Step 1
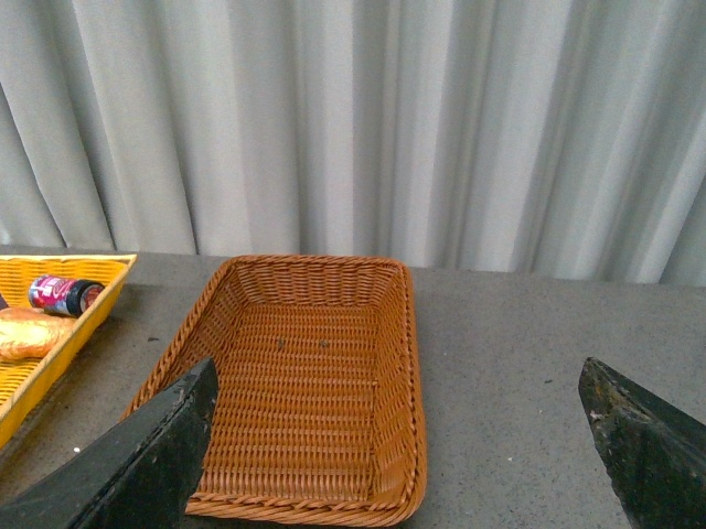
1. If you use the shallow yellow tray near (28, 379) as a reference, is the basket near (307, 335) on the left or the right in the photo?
right
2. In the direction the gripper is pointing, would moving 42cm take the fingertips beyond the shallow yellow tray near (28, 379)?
yes
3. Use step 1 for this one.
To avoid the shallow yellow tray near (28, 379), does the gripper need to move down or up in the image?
up
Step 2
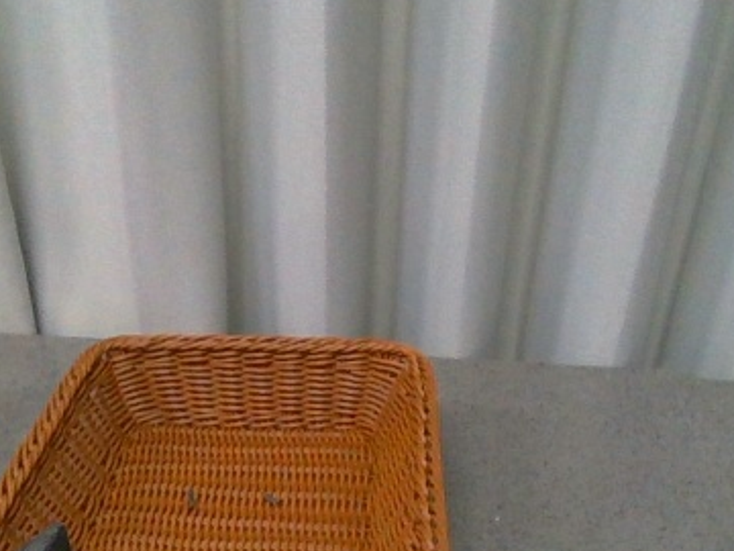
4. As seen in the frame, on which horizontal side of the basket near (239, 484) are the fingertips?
right
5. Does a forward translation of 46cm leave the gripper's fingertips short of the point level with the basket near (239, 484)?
no
